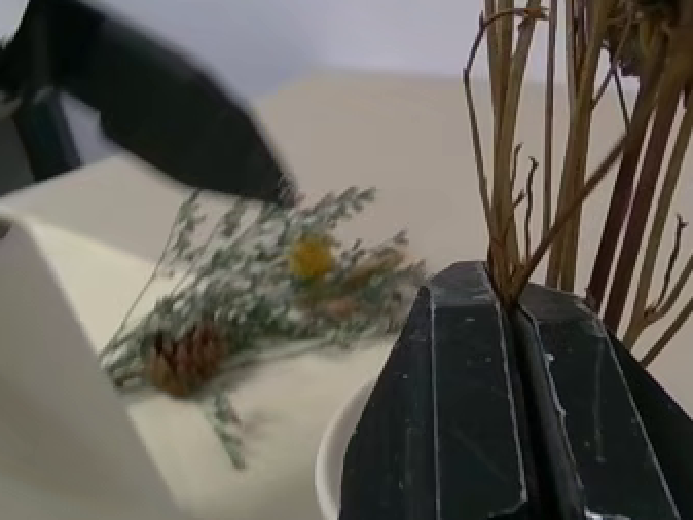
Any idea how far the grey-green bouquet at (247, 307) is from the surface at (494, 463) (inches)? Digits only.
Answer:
14.5
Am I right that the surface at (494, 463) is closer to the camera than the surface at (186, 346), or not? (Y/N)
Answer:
Y.
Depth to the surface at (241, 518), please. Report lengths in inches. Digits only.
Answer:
12.4
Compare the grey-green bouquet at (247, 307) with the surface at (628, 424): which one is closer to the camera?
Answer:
surface at (628, 424)
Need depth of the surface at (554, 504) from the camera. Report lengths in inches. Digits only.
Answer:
2.5
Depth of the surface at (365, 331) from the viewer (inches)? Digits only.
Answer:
16.7
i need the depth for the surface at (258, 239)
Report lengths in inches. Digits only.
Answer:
18.3
